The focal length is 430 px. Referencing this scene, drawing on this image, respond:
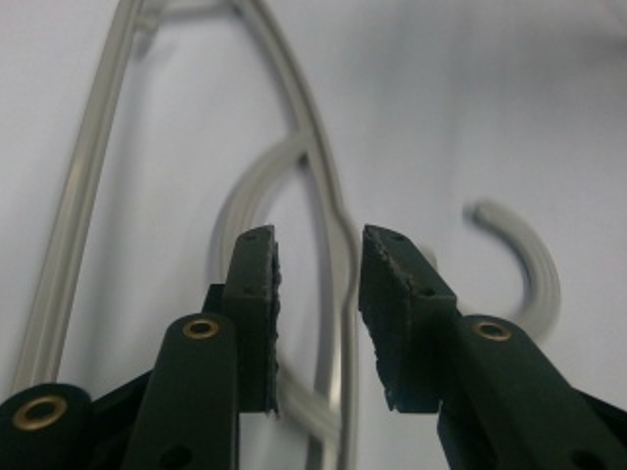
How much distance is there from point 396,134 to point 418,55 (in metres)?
0.064

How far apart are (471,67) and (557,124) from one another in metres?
0.056

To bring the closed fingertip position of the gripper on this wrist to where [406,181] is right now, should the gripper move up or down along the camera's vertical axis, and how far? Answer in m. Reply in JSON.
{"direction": "up", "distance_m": 0.032}

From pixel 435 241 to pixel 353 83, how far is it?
0.096m

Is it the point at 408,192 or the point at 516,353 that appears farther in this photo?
the point at 408,192

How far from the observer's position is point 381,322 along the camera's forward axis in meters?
0.092

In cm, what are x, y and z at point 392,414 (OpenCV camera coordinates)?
(2.7, 6.2, 14.9)

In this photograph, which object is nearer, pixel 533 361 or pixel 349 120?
pixel 533 361

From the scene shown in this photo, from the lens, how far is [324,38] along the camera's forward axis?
0.237 meters

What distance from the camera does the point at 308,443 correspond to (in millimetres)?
138

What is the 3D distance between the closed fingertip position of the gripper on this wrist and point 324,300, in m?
0.052

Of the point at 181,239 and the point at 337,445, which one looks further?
the point at 181,239

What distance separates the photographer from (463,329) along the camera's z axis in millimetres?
75

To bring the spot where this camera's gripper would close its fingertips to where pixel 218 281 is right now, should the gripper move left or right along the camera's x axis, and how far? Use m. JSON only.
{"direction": "left", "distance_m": 0.037}

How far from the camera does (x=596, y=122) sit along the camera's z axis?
9.63 inches

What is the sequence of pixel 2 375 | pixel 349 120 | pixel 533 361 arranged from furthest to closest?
pixel 349 120 → pixel 2 375 → pixel 533 361

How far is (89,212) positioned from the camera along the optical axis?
0.531 ft

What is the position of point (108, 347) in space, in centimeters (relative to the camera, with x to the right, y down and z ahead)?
(-7.0, 3.8, 14.0)

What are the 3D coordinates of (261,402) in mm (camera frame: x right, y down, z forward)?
(-10, 32, 81)

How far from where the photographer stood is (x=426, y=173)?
20.3 cm

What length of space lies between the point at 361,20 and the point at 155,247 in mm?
182

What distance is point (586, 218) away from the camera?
209 mm

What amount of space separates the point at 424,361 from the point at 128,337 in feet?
0.348

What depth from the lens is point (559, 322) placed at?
0.179m

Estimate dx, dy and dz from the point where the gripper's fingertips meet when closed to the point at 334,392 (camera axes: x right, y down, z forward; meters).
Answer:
(0.006, 0.047, 0.033)

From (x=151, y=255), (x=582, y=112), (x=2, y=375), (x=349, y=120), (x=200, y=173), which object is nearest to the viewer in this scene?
(x=2, y=375)

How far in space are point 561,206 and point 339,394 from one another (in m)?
0.142
